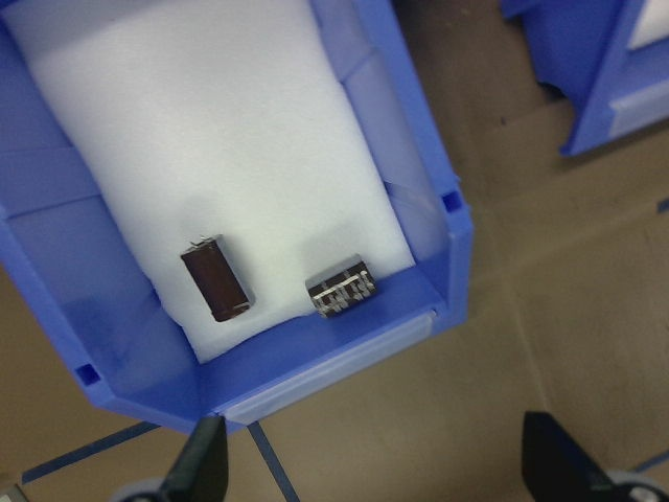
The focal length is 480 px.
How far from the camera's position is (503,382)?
1.376 feet

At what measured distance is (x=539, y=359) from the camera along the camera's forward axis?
0.42 m

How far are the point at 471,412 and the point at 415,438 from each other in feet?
0.18

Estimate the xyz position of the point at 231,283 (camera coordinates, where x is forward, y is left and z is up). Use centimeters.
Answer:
(32.5, 7.2, -2.3)

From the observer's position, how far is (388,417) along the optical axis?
0.41 metres

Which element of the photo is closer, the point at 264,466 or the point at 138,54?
the point at 138,54

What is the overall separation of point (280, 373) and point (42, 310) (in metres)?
0.14

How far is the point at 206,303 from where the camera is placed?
344mm

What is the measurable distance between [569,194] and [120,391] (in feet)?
1.16

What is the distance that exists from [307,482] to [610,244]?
328 millimetres

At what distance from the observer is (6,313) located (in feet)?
1.16

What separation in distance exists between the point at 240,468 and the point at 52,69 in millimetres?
327

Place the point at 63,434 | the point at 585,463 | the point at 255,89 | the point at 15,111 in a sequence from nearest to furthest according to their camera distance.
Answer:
the point at 585,463 < the point at 15,111 < the point at 255,89 < the point at 63,434

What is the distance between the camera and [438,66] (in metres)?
0.36

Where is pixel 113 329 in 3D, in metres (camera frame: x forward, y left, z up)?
(0.261, 0.122, -0.043)

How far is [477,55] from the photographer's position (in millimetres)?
360

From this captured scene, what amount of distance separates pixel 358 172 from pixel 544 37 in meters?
0.15

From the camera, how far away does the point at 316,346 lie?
0.31m

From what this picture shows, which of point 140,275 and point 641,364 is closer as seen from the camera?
point 140,275

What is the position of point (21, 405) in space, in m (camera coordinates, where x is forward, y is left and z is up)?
(0.370, 0.244, -0.119)

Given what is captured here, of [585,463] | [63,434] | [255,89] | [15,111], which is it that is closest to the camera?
[585,463]

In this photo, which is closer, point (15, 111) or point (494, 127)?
point (15, 111)

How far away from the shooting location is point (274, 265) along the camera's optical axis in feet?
1.14
